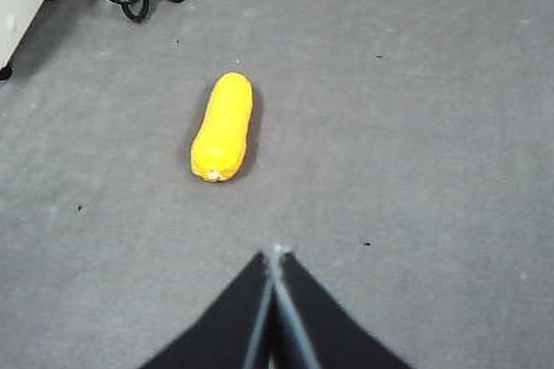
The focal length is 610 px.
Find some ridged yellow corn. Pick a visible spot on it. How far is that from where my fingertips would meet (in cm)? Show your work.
Where the fingertips would meet: at (277, 265), depth ≈ 13.4 cm
Ridged yellow corn: at (220, 142), depth ≈ 52.6 cm
Ahead = object depth - fingertip depth = 52.6 - 13.4 = 39.2 cm
Right of the fingertips ≈ -5.0 cm
Down from the fingertips ≈ -2.9 cm
Total distance = √(ahead² + right² + down²) = √(39.2² + (-5.0)² + (-2.9)²) = 39.6 cm
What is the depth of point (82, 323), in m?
0.454
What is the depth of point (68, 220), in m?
0.515
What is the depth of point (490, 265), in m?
0.489
